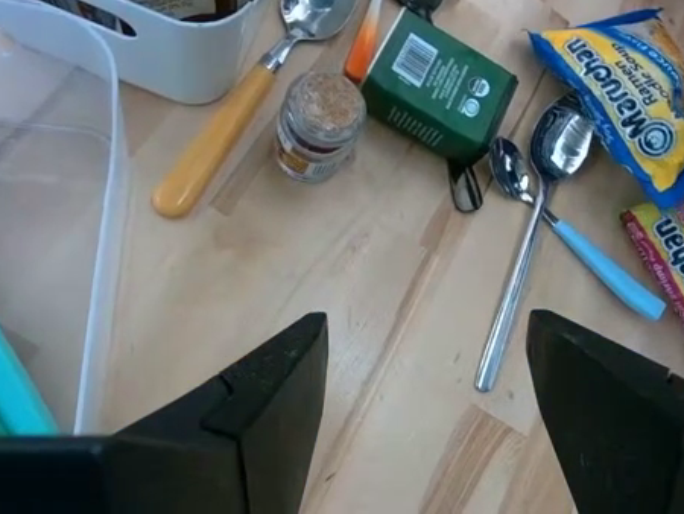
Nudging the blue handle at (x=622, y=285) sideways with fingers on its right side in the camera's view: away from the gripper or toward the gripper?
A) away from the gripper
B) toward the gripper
B
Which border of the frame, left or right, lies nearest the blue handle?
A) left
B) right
B
